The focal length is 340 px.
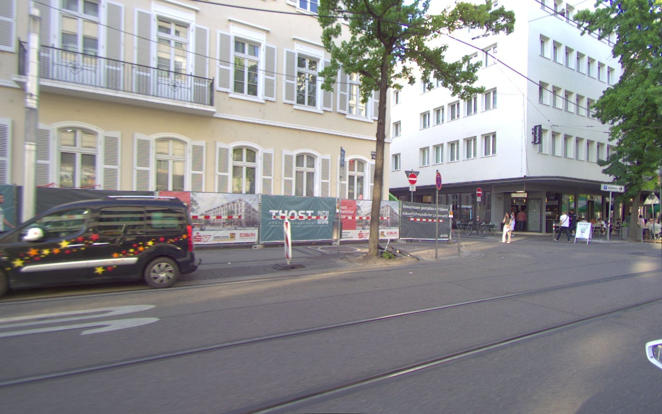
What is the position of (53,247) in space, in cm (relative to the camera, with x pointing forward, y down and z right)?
(611, 66, -504)

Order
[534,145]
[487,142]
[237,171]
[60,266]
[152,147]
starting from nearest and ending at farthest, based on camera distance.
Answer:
[60,266] → [152,147] → [237,171] → [534,145] → [487,142]

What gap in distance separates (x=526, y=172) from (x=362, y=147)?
13276mm

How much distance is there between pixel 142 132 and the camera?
37.9 ft

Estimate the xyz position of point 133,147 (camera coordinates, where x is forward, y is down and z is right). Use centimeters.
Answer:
(1144, -202, -675)

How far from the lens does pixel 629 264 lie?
10.5m

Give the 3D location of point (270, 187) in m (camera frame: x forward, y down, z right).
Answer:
(13.94, -0.89, -2.57)

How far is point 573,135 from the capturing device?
1027 inches

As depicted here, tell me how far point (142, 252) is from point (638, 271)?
12339 millimetres

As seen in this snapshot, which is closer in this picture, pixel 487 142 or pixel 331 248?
pixel 331 248

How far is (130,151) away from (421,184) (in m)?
22.7

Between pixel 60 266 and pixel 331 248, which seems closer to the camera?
pixel 60 266

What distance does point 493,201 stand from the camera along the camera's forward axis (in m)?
24.7

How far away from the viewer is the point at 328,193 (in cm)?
1537

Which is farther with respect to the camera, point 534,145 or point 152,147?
point 534,145

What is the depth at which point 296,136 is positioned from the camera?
14.5 m

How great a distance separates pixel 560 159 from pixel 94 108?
28096 mm

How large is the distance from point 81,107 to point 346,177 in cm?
1012

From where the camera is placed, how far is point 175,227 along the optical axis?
709 centimetres

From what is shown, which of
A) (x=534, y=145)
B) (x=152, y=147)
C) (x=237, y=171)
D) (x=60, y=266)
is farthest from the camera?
(x=534, y=145)

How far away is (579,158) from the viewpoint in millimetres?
26254

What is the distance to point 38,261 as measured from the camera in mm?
6062

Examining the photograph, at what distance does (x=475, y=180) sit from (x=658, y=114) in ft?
34.6
